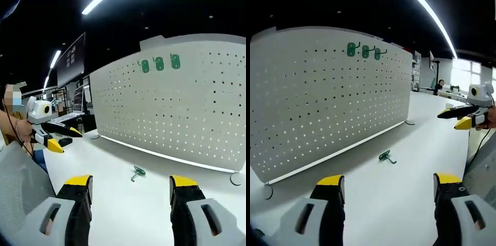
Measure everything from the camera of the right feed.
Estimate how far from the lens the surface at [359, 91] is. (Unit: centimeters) Estimated at 32.7 centimeters.
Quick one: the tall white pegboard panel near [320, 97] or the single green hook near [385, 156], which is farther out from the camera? The more distant is the single green hook.
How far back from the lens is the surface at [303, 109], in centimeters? 22.6 centimeters, roughly.
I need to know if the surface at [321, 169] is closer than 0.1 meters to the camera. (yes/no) No
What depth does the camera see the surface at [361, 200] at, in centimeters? The camera is 19.1 centimeters from the surface at [361, 200].
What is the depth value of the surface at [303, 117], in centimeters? I'd say 23.1 centimeters.
